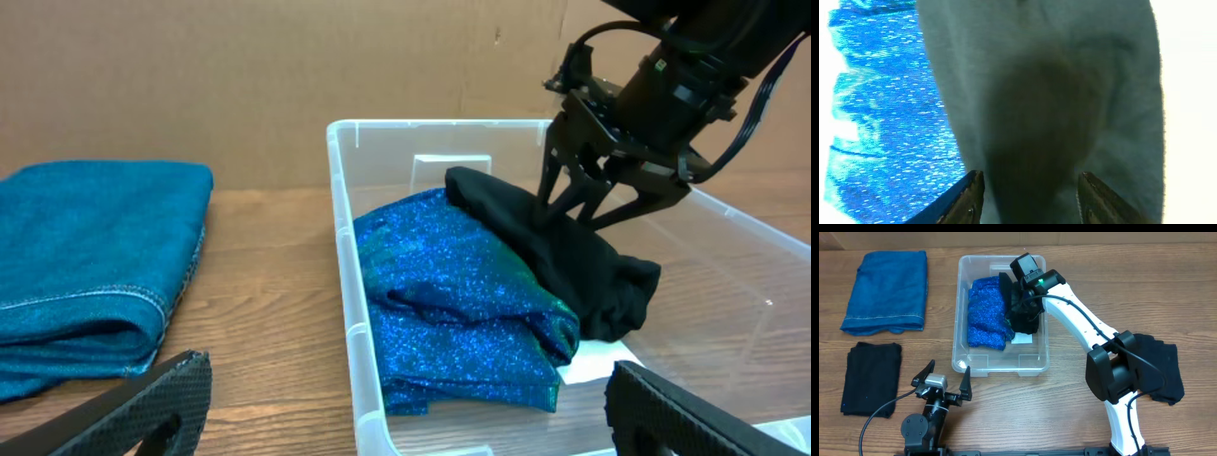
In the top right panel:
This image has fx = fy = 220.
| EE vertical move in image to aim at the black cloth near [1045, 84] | up |
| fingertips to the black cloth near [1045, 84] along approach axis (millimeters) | 45 |
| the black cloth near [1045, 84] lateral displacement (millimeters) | 9 right |
